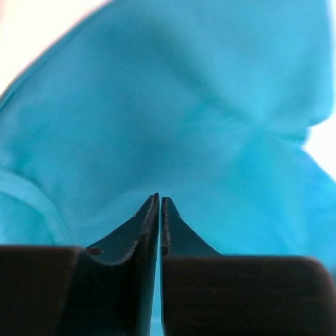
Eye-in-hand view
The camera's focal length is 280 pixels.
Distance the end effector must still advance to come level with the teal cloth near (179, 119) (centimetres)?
Roughly 6.6 cm ahead of the tips.
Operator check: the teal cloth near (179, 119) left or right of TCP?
Pretty sure it's right.
